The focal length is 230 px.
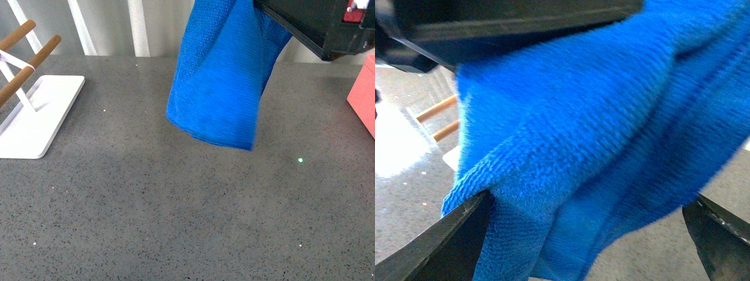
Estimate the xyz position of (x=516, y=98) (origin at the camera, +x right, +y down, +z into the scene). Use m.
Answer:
(-0.018, -0.017, 0.089)

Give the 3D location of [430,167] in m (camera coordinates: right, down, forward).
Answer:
(-0.292, 0.054, 0.512)

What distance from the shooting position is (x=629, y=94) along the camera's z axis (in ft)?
0.229

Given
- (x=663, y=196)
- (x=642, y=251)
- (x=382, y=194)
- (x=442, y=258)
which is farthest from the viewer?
(x=382, y=194)

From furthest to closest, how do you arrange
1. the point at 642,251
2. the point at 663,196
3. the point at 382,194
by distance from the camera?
the point at 382,194 → the point at 642,251 → the point at 663,196

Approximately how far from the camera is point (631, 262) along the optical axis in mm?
313

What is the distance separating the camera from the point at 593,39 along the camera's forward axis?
75 millimetres

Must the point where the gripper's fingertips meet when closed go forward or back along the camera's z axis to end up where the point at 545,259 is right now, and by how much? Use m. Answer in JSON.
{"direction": "forward", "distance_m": 0.023}

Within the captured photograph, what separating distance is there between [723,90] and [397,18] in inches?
4.22

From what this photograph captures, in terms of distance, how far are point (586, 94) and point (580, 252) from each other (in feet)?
0.264

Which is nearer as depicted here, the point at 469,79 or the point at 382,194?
the point at 469,79

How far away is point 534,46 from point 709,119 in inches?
2.53

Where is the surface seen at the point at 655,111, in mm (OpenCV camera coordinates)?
(30, -11, 77)

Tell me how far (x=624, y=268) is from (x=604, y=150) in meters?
0.296

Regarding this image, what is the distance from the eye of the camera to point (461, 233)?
7.5 cm

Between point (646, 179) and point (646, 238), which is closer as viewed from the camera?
point (646, 179)

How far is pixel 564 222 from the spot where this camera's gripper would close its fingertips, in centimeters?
1.6

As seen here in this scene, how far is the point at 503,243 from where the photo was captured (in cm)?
10.2

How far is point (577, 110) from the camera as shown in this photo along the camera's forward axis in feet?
0.246

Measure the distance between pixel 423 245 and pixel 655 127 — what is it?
3.16 inches

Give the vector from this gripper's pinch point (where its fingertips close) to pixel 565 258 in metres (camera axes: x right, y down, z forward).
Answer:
(-0.007, 0.037, 0.019)

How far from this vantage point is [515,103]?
8.9 centimetres

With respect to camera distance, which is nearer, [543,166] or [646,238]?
[543,166]

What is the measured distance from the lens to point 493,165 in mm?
89

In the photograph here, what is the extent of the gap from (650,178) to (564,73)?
0.050m

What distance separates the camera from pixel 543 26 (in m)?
0.074

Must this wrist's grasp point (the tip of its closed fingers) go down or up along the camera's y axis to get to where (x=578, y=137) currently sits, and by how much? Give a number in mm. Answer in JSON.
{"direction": "up", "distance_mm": 24}
